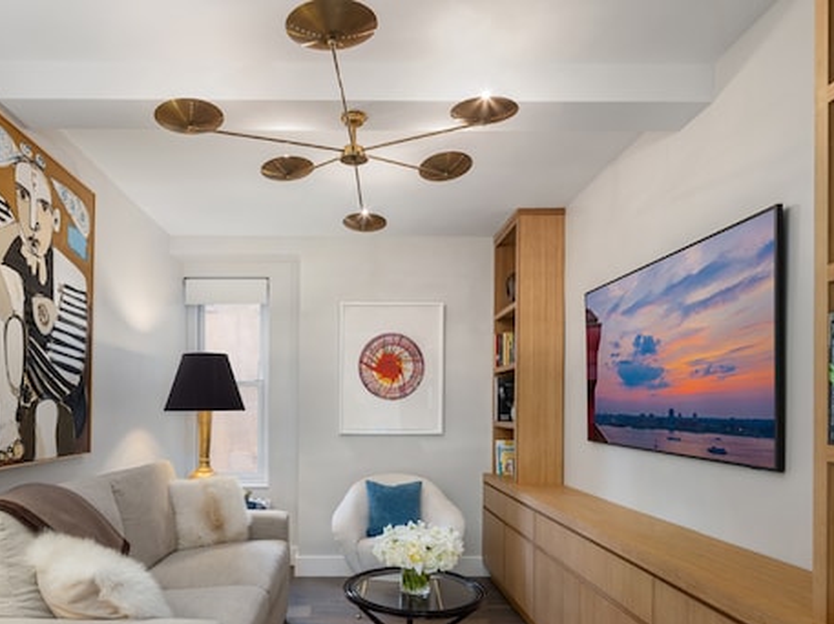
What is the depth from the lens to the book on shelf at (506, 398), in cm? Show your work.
Edge pixels: (505, 374), (505, 422)
True size parallel to the image plane ≈ 35.3 cm
Size in pixels = 422 − 374 = 48 px
Focal length ≈ 590 px
Distance from the camera = focal length × true size / size in pixels = 590 × 35.3 / 48 = 433.9 cm
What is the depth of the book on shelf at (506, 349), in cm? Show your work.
Edge pixels: (505, 331), (505, 367)
True size parallel to the image plane ≈ 26.5 cm
Size in pixels = 367 − 331 = 36 px
Distance from the camera = focal length × true size / size in pixels = 590 × 26.5 / 36 = 434.3 cm
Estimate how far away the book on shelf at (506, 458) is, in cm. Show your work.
Edge pixels: (505, 439), (504, 476)
True size parallel to the image plane ≈ 27.3 cm
Size in pixels = √((505 − 504)² + (476 − 439)²) = 37 px
Distance from the camera = focal length × true size / size in pixels = 590 × 27.3 / 37 = 435.3 cm
